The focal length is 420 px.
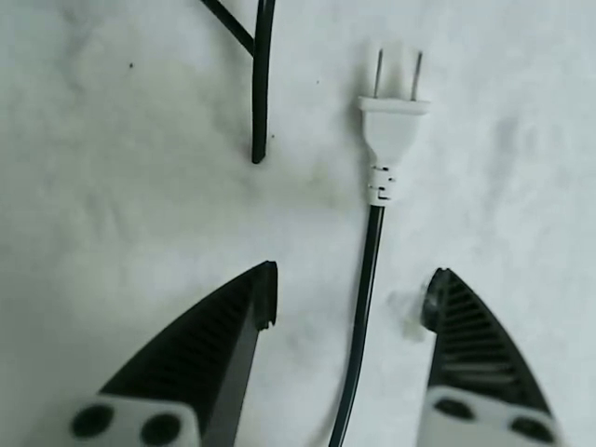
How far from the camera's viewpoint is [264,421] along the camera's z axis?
180 millimetres

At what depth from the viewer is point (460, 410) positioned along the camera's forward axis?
7.6 cm

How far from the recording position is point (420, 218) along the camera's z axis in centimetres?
16.0

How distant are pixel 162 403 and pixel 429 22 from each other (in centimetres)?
14.2

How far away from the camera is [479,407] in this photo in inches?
3.03

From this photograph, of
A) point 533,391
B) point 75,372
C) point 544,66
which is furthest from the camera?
point 75,372

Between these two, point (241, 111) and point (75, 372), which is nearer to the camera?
point (241, 111)

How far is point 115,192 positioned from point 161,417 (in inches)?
4.39

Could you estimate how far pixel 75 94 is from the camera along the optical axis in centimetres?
15.5

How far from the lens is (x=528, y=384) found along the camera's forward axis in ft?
0.28

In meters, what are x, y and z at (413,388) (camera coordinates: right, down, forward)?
(0.044, 0.068, 0.174)

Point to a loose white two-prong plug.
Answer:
(393, 115)

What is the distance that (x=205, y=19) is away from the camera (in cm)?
14.9

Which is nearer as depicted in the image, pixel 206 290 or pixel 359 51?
pixel 359 51

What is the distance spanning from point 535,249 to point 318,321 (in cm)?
8.8

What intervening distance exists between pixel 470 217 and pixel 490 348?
7.4cm

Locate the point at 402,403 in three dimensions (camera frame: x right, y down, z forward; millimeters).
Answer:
(40, 75, 176)

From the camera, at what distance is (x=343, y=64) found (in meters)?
0.15
